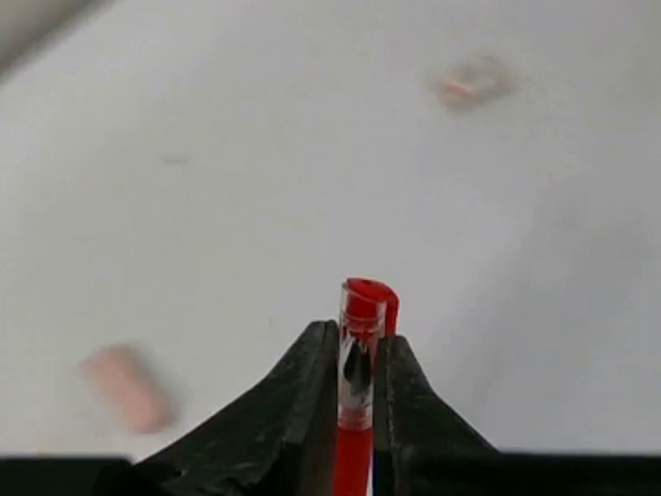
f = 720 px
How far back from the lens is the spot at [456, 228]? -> About 506 millimetres from the camera.
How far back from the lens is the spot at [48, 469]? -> About 35 millimetres from the camera.
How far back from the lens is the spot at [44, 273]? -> About 500 millimetres from the camera.
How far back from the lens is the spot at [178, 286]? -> About 493 millimetres from the camera.
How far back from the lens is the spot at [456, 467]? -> About 34 millimetres from the camera.
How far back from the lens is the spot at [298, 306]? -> About 486 millimetres from the camera.
